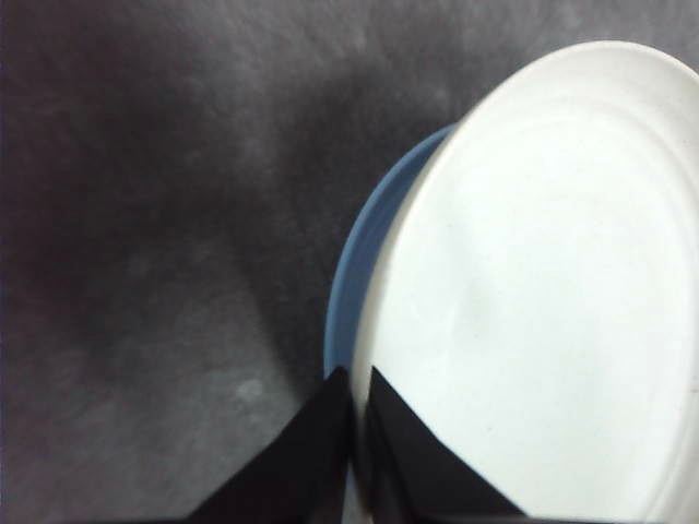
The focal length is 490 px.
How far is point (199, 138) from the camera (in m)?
0.184
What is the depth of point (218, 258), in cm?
18.2
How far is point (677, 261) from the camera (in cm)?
20.6
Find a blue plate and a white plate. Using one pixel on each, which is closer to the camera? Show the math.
Blue plate: at (360, 234), depth ≈ 20.6 cm
White plate: at (530, 317), depth ≈ 15.7 cm
Depths: 15.7 < 20.6
Closer to the camera: white plate
